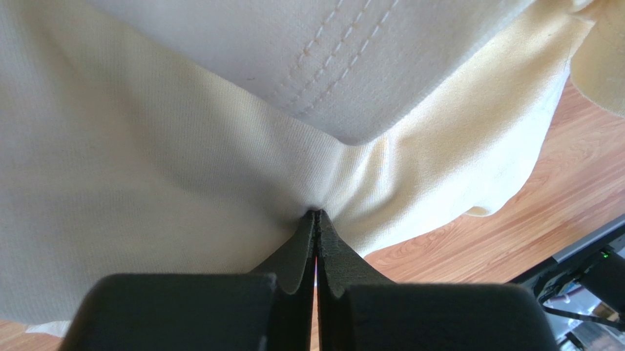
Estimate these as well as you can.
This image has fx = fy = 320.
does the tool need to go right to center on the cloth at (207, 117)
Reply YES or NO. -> NO
